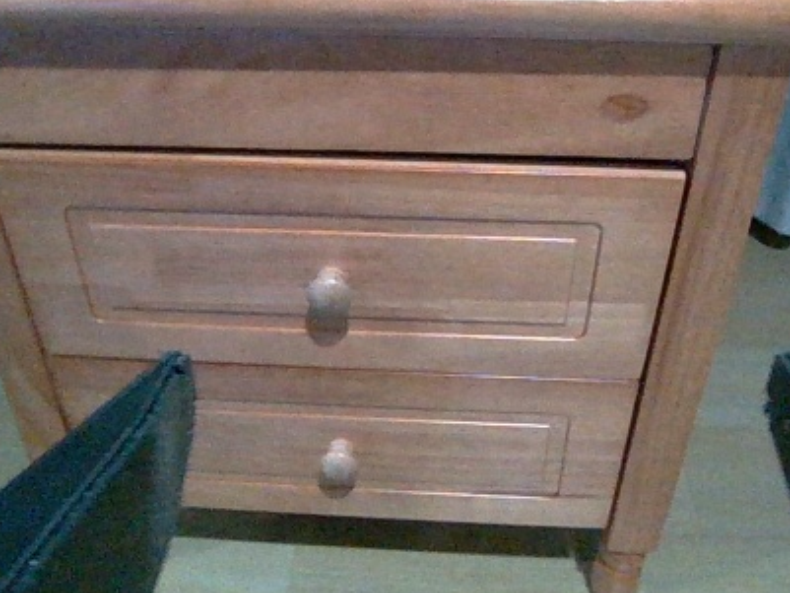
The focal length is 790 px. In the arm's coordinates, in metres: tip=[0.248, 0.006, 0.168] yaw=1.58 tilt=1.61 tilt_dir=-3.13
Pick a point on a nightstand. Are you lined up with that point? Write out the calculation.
Nightstand: pixel (333, 121)
Going straight down, the gripper lands: below the picture
Offset right in the picture ≈ -0.050 m
Offset up in the picture ≈ 0.295 m
Picture right, in the arm's axes = (cos(yaw), sin(yaw)) = (cos(1.58), sin(1.58)) = (-0.009, 1.000)
Picture up, in the arm's axes = (-sin(yaw), cos(yaw)) = (-1.000, -0.009)
Move = offset right × picture right + offset up × picture up = -0.050 × (-0.009, 1.000) + 0.295 × (-1.000, -0.009) = (-0.295, -0.053) m
New position = tip + move = (0.248, 0.006) + (-0.295, -0.053) = (-0.047, -0.047) m
Length of the move = √((-0.295)² + (-0.053)²) = 0.300 m
Lined up (within 0.02 m)? 0.300 ≥ 0.02, so no
